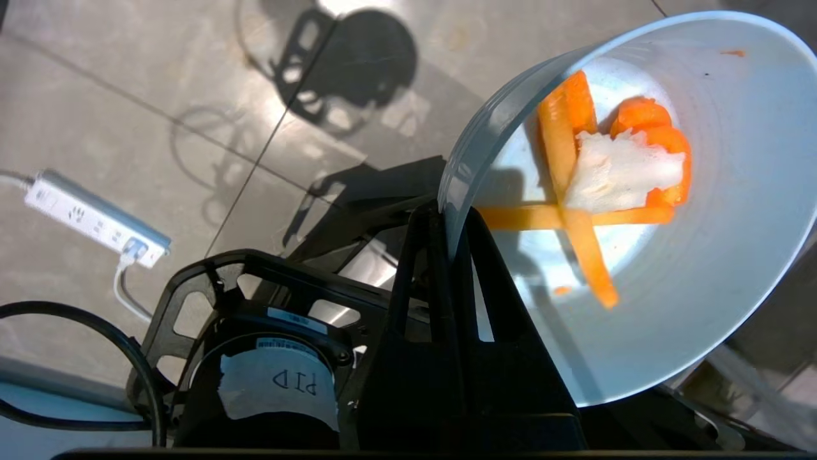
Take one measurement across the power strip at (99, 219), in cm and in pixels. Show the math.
Actual span ~ 6.7 cm
Opposite edges: (90, 237), (108, 202)
Span in pixels = sqrt((108 - 90)**2 + (237 - 202)**2) = 39 px
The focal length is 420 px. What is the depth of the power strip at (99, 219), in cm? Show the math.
Distance = focal length * actual span / span in pixels = 420 * 6.7 / 39 = 72.2 cm
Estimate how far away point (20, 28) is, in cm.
58.2
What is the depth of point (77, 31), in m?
0.593
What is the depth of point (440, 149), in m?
0.773
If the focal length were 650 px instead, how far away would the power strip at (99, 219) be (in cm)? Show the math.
Distance = focal length * actual span / span in pixels = 650 * 6.7 / 39 = 111.7 cm
